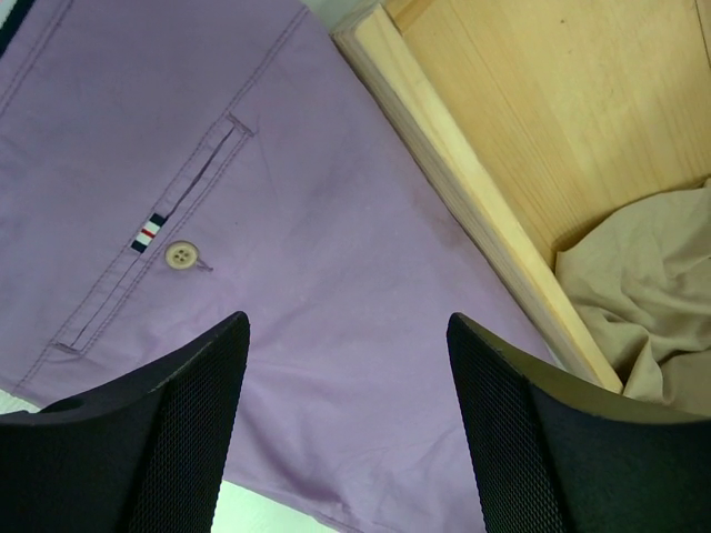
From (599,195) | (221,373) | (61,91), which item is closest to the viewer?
(221,373)

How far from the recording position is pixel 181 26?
0.180 metres

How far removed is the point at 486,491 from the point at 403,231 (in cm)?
15.7

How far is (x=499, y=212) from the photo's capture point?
24.1cm

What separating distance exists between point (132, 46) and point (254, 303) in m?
0.132

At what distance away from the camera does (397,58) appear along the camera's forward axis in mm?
189

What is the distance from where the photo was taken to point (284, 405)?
0.914 feet

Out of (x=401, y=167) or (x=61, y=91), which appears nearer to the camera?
(x=61, y=91)

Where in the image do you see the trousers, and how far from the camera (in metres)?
(301,333), 0.257 metres

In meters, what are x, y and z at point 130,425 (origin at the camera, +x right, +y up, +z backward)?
(-0.036, -0.025, -0.069)

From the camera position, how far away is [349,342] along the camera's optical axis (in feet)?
0.882

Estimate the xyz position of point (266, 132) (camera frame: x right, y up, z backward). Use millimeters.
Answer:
(-42, 64, -203)

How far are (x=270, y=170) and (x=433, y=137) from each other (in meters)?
0.081

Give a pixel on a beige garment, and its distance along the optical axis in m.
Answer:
(644, 290), 0.360 m

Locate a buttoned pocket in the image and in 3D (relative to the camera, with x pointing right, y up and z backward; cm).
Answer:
[157, 261], at (-9.6, 0.4, -21.0)

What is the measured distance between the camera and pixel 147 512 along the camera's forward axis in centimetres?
7.6

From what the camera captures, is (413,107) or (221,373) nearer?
(221,373)

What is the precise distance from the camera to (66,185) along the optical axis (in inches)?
7.17

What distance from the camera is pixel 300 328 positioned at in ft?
0.835

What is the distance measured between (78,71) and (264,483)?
0.873 feet
